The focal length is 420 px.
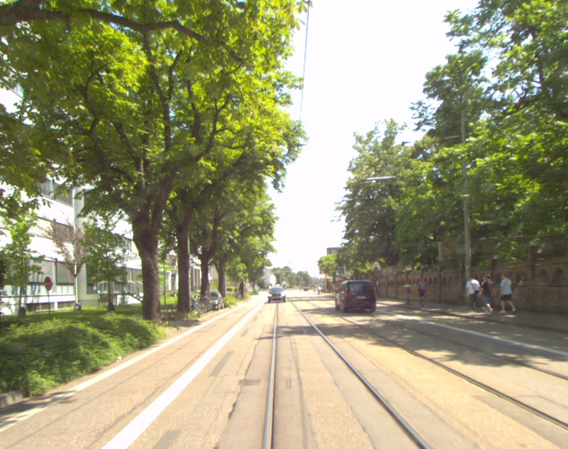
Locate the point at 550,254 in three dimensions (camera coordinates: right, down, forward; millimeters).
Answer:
(18453, 2184, 29711)

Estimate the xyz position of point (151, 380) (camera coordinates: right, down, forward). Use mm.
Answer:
(-2547, 2969, 7693)

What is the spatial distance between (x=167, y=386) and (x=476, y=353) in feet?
23.6

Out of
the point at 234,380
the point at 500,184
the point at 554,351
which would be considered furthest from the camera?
the point at 500,184

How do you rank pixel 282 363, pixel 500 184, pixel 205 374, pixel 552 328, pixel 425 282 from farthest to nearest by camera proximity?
pixel 425 282, pixel 500 184, pixel 552 328, pixel 282 363, pixel 205 374

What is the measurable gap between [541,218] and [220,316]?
29467mm

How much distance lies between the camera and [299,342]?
12630 mm

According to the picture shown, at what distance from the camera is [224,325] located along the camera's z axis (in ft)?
60.0

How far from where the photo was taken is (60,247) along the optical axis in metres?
27.7

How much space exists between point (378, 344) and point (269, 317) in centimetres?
1069

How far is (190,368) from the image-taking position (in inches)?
339

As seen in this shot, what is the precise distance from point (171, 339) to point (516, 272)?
50.8 ft

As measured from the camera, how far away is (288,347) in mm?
11667

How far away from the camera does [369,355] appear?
992 cm

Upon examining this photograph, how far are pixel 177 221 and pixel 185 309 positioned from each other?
4.74m

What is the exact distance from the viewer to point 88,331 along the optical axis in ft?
33.7

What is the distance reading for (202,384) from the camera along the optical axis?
7.01 meters

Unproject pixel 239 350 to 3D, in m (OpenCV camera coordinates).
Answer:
(-1.19, 3.31, 10.73)

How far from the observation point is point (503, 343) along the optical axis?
11.3 meters

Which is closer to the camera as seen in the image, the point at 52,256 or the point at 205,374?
the point at 205,374

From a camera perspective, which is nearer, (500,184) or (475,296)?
(500,184)

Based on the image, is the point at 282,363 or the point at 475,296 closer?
the point at 282,363

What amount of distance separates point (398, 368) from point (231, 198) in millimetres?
20909
